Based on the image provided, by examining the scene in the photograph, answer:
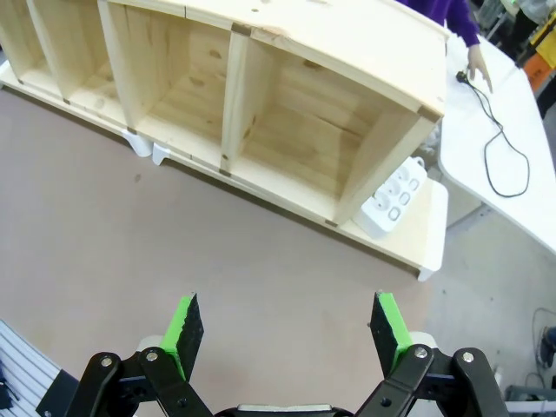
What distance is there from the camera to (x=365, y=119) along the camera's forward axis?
1.694 feet

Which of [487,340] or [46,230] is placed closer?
[46,230]

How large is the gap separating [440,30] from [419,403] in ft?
5.157

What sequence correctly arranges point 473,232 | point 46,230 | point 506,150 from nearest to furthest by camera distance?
point 46,230 → point 506,150 → point 473,232

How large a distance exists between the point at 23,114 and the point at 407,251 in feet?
2.873

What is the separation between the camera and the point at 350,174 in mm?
516

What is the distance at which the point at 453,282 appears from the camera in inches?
61.75

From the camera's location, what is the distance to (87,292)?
17.16 inches

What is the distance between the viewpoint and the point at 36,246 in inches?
17.40

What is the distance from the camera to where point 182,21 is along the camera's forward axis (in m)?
0.436

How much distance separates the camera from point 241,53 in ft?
0.921

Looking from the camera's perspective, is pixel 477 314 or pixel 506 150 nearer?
pixel 506 150

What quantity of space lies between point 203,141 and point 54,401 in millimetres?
504

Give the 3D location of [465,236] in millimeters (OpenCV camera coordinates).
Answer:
(1163, 125, 1722)

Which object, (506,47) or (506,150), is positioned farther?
(506,47)

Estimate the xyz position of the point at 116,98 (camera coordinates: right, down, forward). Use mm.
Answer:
(-303, -222, 510)

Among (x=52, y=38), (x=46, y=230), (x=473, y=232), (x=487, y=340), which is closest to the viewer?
(x=52, y=38)

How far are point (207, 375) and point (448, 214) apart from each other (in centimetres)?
162.9

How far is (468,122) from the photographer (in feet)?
2.697

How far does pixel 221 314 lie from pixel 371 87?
0.382m

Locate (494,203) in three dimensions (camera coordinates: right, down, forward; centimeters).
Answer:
(58.3, -3.5, 70.9)

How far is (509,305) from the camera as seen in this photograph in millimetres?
1593

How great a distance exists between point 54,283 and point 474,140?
1.083 m
